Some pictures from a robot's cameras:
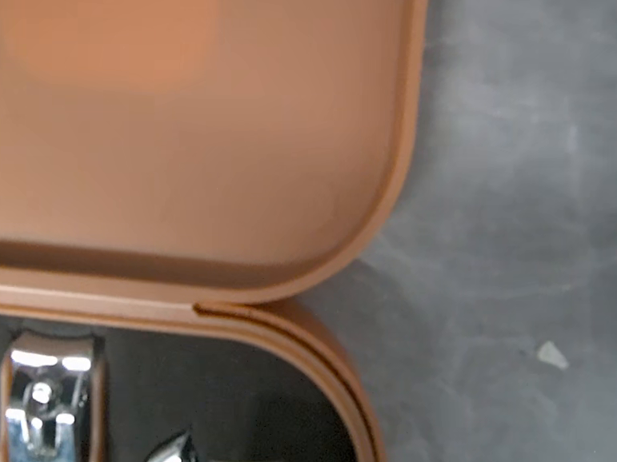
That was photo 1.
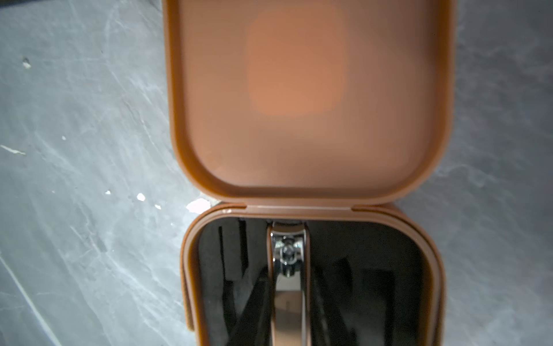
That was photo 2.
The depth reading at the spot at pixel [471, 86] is 6.4 cm.
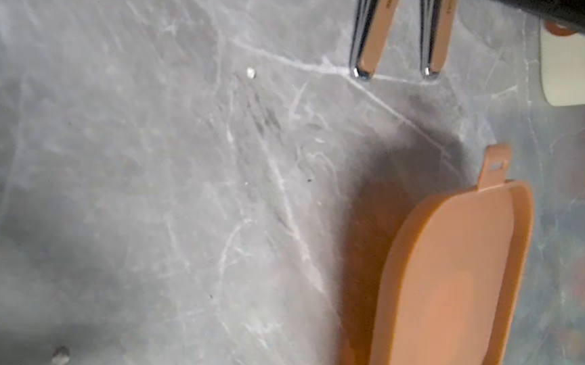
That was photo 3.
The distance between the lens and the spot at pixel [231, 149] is 13.9 cm.
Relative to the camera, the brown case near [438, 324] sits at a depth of 20.6 cm.
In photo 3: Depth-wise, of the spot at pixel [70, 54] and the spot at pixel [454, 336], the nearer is the spot at pixel [70, 54].
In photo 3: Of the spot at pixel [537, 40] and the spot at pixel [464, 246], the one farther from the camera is the spot at pixel [537, 40].
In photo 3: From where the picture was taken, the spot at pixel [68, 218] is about 9.8 cm away.
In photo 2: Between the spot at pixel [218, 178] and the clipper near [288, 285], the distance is 4.6 cm.
